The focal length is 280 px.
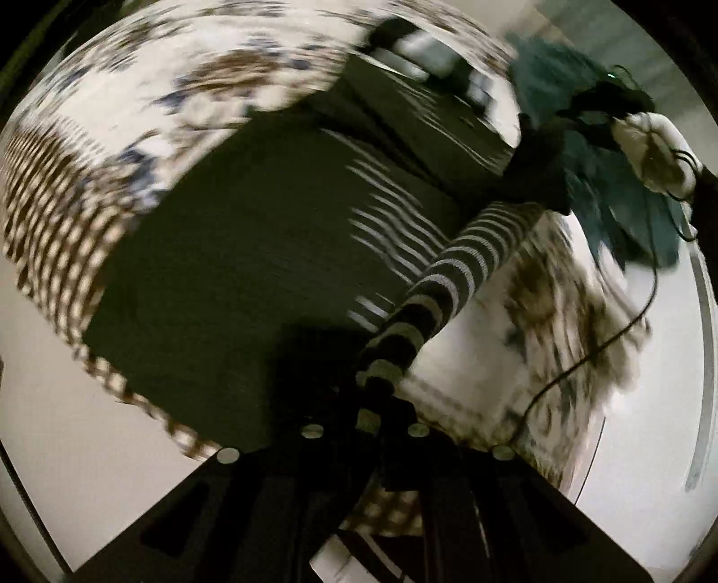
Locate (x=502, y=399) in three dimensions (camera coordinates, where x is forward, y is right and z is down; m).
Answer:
(0.287, 0.173, 0.115)

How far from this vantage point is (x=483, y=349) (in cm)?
28.8

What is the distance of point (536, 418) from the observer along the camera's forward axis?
308mm

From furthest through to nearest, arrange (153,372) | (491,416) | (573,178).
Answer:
(573,178), (491,416), (153,372)

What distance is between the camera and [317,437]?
0.270 ft

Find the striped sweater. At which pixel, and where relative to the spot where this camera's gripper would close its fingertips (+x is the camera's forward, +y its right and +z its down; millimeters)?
[251,251], offset (89, -93, -81)

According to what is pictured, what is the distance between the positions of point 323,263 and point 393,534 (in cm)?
29.1

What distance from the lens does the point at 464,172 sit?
345 mm

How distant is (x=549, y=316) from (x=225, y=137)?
49.9 centimetres

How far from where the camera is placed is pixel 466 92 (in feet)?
1.205

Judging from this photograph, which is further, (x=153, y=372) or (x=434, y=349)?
(x=434, y=349)

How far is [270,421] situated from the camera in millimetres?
201

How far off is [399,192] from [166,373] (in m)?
0.296

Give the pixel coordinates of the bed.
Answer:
(112,103)

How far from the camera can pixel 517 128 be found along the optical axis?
0.459m

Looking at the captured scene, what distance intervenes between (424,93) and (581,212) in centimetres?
44.8

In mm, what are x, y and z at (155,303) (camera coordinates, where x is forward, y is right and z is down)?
(182, -171, -1)

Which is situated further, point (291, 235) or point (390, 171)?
point (390, 171)

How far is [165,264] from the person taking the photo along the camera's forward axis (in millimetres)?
190
